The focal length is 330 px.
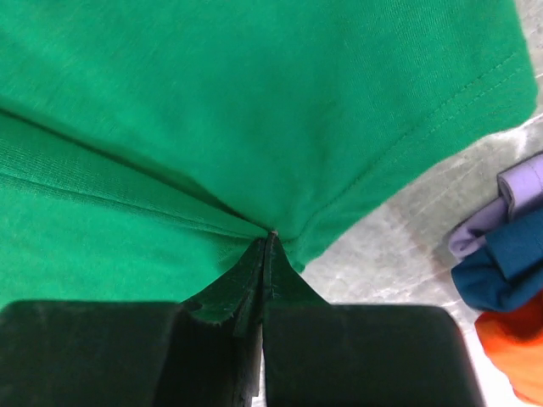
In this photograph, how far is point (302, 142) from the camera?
0.407ft

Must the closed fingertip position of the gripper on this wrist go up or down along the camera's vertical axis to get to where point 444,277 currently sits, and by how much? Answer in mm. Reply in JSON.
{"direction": "down", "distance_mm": 35}

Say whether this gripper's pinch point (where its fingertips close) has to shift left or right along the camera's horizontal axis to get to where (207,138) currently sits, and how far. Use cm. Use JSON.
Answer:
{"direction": "left", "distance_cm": 1.9}

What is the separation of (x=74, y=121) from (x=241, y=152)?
53mm

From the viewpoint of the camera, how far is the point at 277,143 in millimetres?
122

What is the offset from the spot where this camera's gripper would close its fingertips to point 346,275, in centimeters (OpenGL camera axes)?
(4.6, -2.6, -5.1)

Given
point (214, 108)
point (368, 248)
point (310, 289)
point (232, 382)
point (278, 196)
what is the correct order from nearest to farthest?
point (232, 382) → point (310, 289) → point (214, 108) → point (278, 196) → point (368, 248)

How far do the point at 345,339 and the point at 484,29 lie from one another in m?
0.117

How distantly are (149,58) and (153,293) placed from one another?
0.121m

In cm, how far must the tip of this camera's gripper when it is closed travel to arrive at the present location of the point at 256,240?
1.3

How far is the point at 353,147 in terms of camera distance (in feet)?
0.421

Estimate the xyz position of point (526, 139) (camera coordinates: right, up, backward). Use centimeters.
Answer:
(11.6, 2.9, -15.4)

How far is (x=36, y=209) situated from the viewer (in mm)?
119

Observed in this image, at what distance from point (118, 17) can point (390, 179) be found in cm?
11.0

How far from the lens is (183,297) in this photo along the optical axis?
0.176 meters

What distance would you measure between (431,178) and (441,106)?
45 mm

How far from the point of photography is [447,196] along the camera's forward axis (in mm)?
170

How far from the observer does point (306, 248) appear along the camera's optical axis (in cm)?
16.3

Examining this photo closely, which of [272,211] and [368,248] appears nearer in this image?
[272,211]

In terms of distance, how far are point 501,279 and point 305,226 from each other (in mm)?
101

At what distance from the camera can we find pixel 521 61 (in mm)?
114

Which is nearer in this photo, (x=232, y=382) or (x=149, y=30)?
(x=232, y=382)

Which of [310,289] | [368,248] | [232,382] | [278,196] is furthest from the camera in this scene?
[368,248]

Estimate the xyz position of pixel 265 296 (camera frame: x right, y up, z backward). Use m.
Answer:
(-0.003, -0.024, -0.083)

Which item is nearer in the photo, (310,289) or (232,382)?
(232,382)

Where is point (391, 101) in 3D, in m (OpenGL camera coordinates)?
(0.040, 0.036, -0.117)

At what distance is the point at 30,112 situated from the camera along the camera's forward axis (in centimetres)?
9.7
